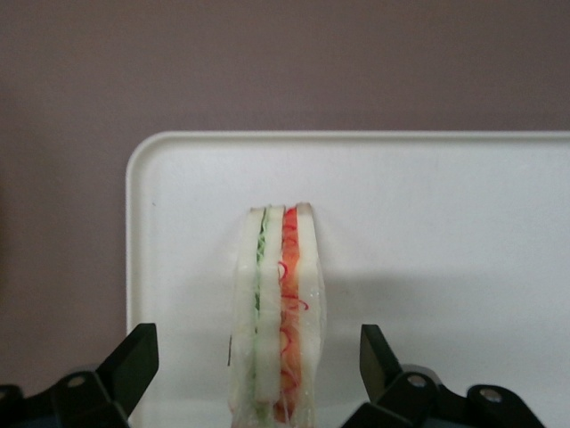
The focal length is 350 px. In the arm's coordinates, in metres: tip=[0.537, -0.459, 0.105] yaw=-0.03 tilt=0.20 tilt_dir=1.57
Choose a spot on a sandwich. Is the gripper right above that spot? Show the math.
Sandwich: pixel (279, 313)
Going straight down, the gripper lands at: (264, 318)
Error right in the image ≈ 0.007 m
Error up in the image ≈ 0.002 m
Image right, in the arm's axes = (cos(yaw), sin(yaw)) = (cos(-0.03), sin(-0.03)) = (1.000, -0.030)
Image up, in the arm's axes = (-sin(yaw), cos(yaw)) = (0.030, 1.000)
Move = error right · image right + error up · image up = 0.007 · (1.000, -0.030) + 0.002 · (0.030, 1.000) = (0.007, 0.002) m
Goal = tip + move = (0.537, -0.459) + (0.007, 0.002) = (0.544, -0.457) m
Length of the move = √(0.007² + 0.002²) = 0.007 m
Lined up (within 0.02 m)? 0.007 < 0.02, so yes
